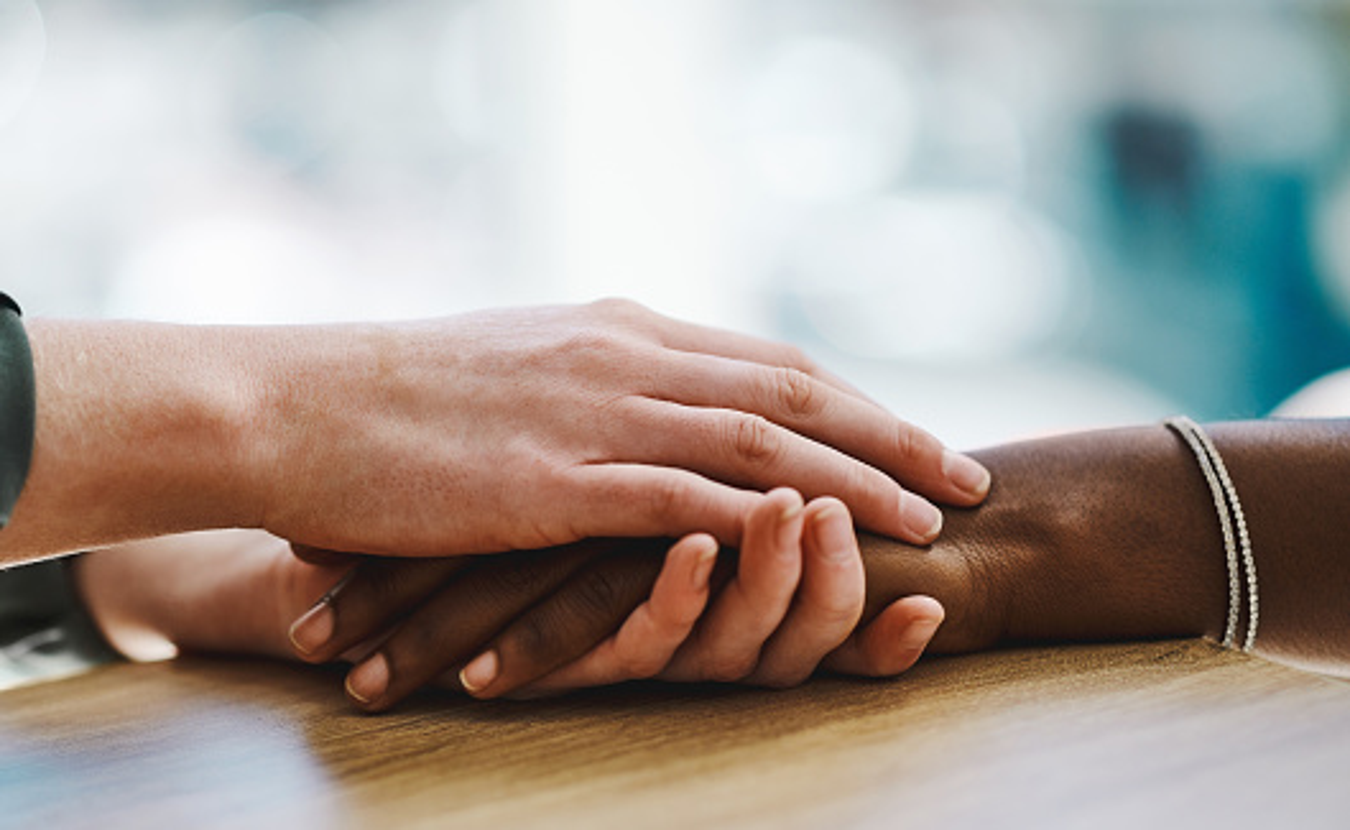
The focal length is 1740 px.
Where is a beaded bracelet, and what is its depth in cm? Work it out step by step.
Location: (1228, 529)
Edge pixels: (1195, 422), (1254, 644)
Apparent span = sqrt((1254 - 1195)^2 + (644 - 422)^2) = 230 px
Real span: about 5.8 cm
Depth = focal length * real span / apparent span = 1740 * 5.8 / 230 = 43.9 cm
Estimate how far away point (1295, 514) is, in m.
0.441
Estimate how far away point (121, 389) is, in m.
0.402
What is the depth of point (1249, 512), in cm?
44.0
